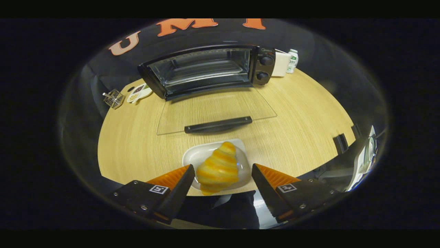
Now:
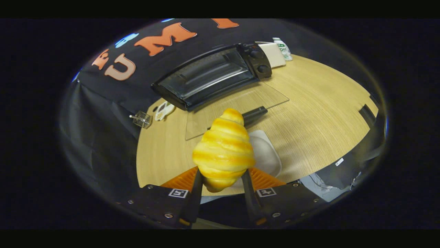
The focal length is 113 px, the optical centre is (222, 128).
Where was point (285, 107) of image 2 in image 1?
[268, 120]
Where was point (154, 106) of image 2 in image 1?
[131, 86]
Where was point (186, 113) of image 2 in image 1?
[162, 102]
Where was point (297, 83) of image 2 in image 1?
[285, 100]
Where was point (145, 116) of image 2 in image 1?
[117, 95]
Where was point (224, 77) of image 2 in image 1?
[219, 75]
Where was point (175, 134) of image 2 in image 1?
[146, 122]
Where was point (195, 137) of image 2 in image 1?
[167, 134]
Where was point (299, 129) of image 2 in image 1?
[276, 144]
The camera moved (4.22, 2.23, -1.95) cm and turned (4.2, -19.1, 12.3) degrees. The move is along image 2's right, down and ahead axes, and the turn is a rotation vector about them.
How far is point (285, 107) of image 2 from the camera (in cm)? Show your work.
In image 1: (268, 120)
Lens distortion: too large to triangulate
Estimated depth ~ 25.6 cm
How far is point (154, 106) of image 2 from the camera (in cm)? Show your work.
In image 1: (131, 86)
Lens distortion: too large to triangulate
Estimated depth ~ 72.3 cm
